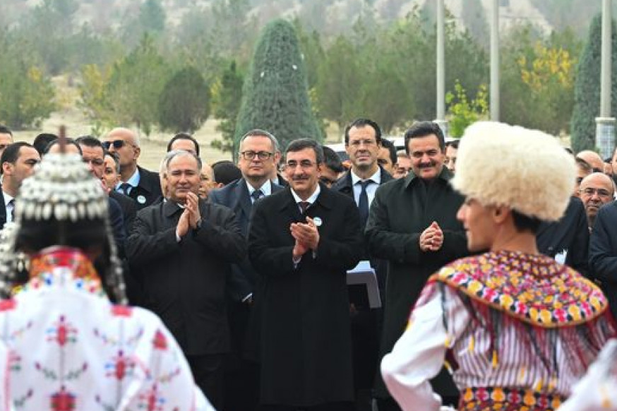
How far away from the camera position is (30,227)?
5.26 m

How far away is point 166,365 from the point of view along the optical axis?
5.27 m

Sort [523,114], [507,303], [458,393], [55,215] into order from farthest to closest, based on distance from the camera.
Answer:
[523,114] → [458,393] → [507,303] → [55,215]

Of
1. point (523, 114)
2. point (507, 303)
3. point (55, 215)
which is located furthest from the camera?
point (523, 114)

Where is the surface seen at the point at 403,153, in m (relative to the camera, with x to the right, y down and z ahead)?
(0.76, -0.42, 15.03)

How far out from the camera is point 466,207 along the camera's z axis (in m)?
6.59

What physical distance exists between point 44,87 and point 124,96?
460 cm

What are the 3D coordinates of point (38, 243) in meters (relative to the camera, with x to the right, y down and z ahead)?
(-0.76, 0.11, 5.26)

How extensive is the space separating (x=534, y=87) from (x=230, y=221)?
57275mm

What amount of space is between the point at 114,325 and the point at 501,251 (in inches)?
69.2

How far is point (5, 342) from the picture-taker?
5.20 m

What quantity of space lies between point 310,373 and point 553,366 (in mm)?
5174

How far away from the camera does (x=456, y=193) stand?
36.7 feet

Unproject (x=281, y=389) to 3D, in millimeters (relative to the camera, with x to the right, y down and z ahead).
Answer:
(-167, 1128, 11457)

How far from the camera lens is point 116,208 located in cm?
1159

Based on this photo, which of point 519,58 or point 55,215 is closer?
point 55,215

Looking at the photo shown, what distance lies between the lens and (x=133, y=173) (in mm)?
14038

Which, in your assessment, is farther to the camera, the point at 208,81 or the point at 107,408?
the point at 208,81

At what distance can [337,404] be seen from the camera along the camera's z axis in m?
11.7

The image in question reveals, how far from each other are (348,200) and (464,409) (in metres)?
5.14

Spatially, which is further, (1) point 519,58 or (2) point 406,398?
(1) point 519,58

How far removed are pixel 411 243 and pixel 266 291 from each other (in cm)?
107

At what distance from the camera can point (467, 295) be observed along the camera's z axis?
631cm
